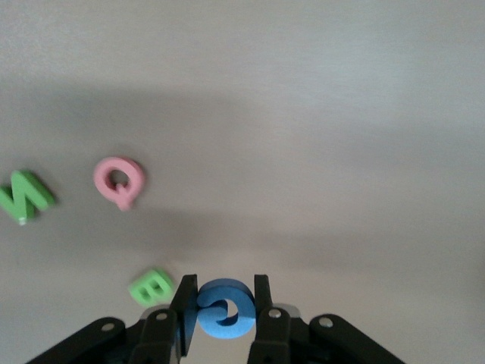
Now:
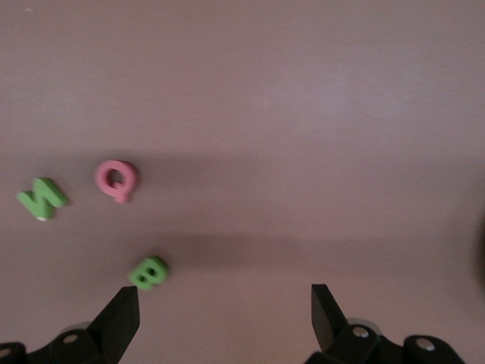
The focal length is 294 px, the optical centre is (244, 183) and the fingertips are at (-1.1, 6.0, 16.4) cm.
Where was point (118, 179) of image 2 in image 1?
[121, 180]
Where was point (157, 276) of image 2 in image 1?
[162, 292]
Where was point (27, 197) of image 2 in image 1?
[4, 195]
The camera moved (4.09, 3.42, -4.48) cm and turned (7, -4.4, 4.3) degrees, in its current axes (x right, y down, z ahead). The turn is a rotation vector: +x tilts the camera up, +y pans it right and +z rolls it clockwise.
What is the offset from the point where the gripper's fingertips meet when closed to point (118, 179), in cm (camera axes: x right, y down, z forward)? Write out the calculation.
Same point in image 1: (121, 180)
Lens distortion: small
Corrected for the turn = (121, 180) rotated by (-7, 4.4, -4.3) degrees = (147, 224)
Disparity in y = 224 - 179 = 45 px
Pixels from centre = 224 - 183 = 41 px
Depth = (focal length * move down - pixels from centre * move ahead) / disparity = (294 * 3.42 - 41 * (-4.48)) / 45 = (1005.48 - (-183.68)) / 45 = 1189.16 / 45 = 26.4 cm
Right of the camera = (x - centre x) * depth / focal length = (118 - 244) * 26.4 / 294 = -11.3 cm
Down from the camera = (y - centre y) * depth / focal length = (179 - 183) * 26.4 / 294 = -0.4 cm
From the fingertips = (right, down, depth) - fingertips = (-11.3, -0.4, 26.4) - (-1.1, 6.0, 16.4) = (-10.2, -6.4, 10.0) cm
If I closed now, would that point be between the fingertips? no
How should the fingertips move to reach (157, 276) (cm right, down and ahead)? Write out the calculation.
Same point in image 1: (162, 292)
Lens distortion: small
Corrected for the turn = (162, 292) rotated by (-7, 4.4, -4.3) degrees = (192, 338)
Disparity in y = 338 - 276 = 62 px
Pixels from centre = 338 - 183 = 155 px
Depth = (focal length * move down - pixels from centre * move ahead) / disparity = (294 * 3.42 - 155 * (-4.48)) / 62 = (1005.48 - (-694.4)) / 62 = 1699.88 / 62 = 27.4 cm
Right of the camera = (x - centre x) * depth / focal length = (157 - 244) * 27.4 / 294 = -8.1 cm
Down from the camera = (y - centre y) * depth / focal length = (276 - 183) * 27.4 / 294 = 8.7 cm
From the fingertips = (right, down, depth) - fingertips = (-8.1, 8.7, 27.4) - (-1.1, 6.0, 16.4) = (-7.0, 2.7, 11.0) cm
If I closed now, would that point be between the fingertips? no
